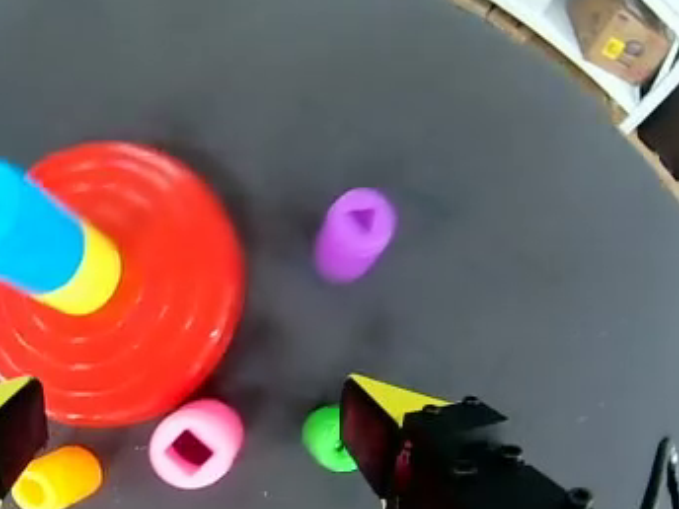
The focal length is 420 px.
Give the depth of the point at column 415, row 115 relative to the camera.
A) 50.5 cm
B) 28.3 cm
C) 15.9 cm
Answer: B
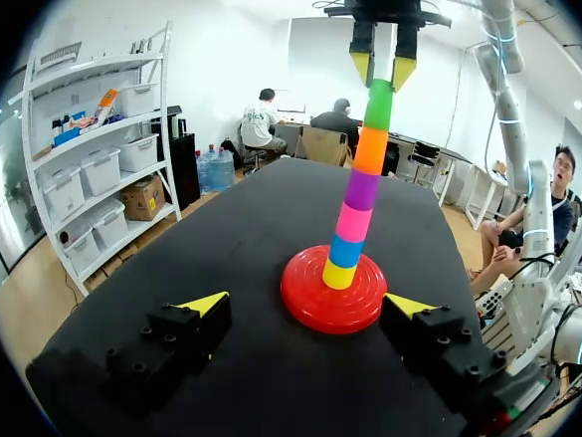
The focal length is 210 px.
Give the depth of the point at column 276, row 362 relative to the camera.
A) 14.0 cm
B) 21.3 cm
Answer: B
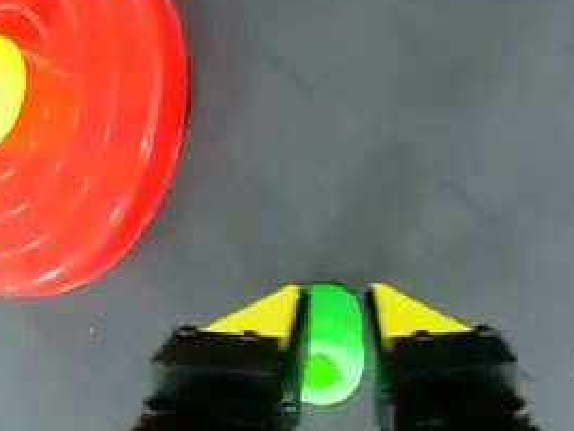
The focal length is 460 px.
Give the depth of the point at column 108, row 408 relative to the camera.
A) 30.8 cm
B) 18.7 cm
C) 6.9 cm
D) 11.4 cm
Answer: B
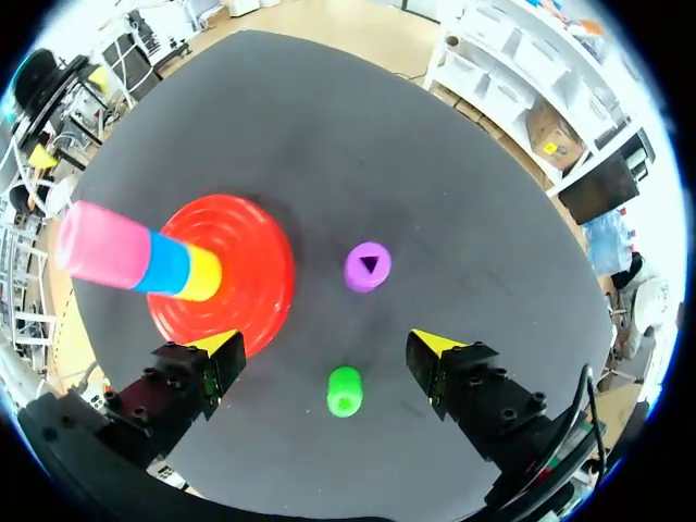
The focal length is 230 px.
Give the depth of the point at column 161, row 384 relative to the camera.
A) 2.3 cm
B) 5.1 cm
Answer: B
